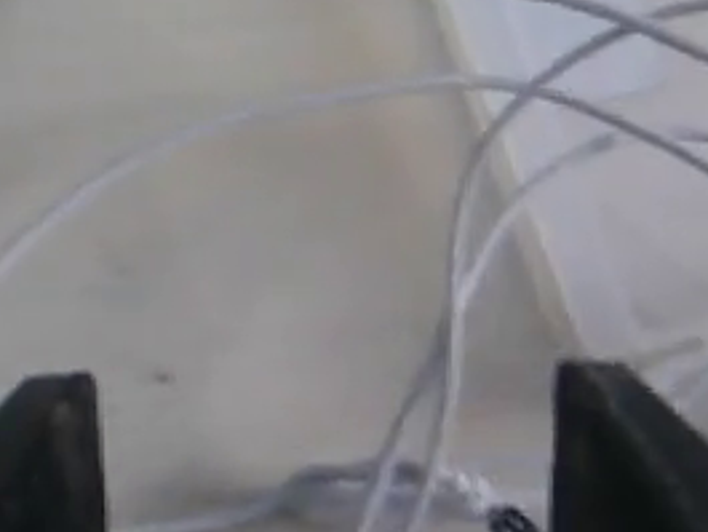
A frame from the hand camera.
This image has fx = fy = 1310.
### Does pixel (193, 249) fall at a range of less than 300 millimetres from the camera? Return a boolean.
True

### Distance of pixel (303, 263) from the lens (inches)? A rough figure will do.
I'd say 7 inches.

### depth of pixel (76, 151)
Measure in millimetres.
That's 173 millimetres.

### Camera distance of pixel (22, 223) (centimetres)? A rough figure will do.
Maybe 17 centimetres.

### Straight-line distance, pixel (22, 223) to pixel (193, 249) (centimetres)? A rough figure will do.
I get 2 centimetres.

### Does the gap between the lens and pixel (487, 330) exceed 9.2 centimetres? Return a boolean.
True

